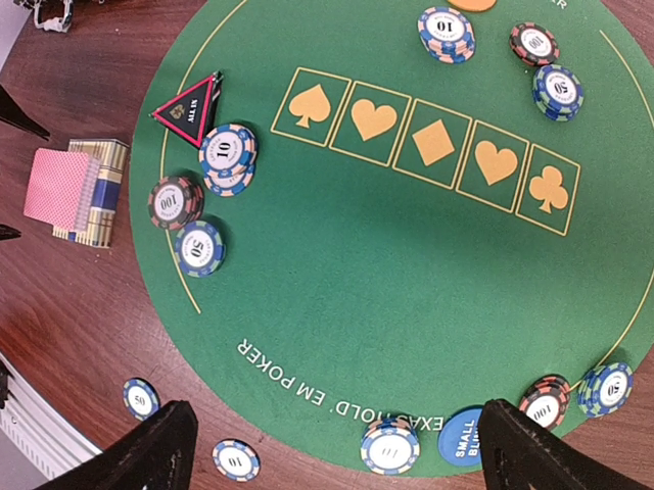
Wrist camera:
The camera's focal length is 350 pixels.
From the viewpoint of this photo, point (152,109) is 255 millimetres away.
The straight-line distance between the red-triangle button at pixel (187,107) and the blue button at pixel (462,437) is 317 millimetres.
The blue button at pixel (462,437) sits 206 millimetres from the camera.
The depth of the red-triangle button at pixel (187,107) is 238 millimetres.
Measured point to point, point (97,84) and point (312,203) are 265 millimetres apart.
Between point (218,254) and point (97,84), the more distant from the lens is point (97,84).
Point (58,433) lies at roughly 262 millimetres from the camera.
